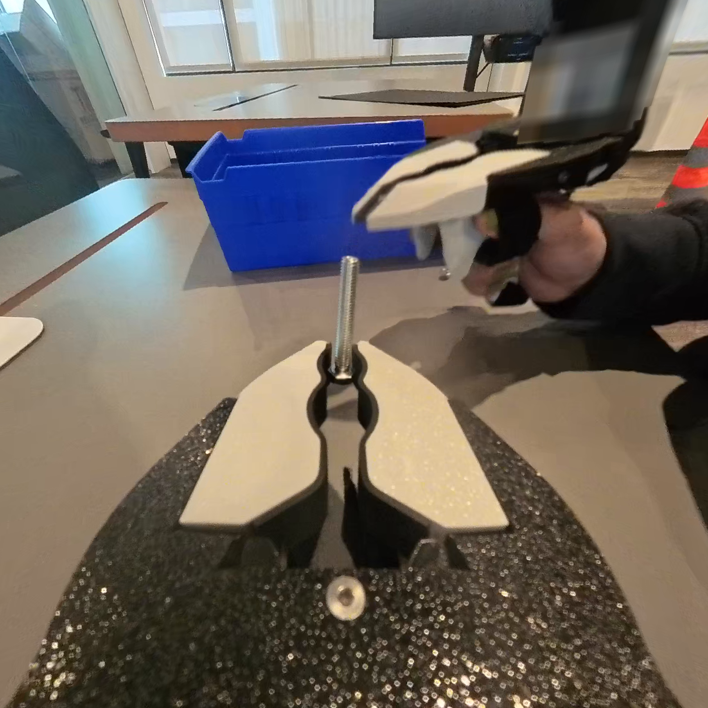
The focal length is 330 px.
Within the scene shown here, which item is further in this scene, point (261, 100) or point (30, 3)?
point (30, 3)

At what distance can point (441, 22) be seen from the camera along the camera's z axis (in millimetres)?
2032

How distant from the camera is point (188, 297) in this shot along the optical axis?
0.328 meters

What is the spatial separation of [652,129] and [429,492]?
4.630 m

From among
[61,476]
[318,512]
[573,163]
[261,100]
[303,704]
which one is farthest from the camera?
[261,100]

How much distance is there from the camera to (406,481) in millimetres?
71

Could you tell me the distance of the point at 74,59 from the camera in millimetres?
2913

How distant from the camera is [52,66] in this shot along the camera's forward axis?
110.10 inches

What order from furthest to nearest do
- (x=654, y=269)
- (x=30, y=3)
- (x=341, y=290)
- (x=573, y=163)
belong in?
(x=30, y=3) → (x=654, y=269) → (x=573, y=163) → (x=341, y=290)

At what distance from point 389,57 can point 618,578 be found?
13.511 ft

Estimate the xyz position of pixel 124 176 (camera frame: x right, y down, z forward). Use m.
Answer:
(-2.394, -1.829, 3.416)

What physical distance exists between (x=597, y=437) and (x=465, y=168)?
17.1cm

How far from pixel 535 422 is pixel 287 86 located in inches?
58.80

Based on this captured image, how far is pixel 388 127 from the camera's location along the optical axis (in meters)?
0.475

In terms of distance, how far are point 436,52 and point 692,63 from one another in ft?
6.872

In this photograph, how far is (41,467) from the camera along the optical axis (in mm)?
184

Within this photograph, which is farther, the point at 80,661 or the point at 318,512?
the point at 318,512

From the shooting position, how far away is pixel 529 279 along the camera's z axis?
0.756 ft

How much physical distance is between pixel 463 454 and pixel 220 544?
0.182ft

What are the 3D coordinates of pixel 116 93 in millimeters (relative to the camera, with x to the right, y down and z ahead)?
(-2311, -2499, 3219)

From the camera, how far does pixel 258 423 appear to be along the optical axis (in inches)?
3.34

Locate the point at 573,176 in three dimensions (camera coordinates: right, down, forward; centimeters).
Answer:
(10.3, -8.3, 16.4)

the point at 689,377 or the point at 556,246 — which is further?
the point at 689,377
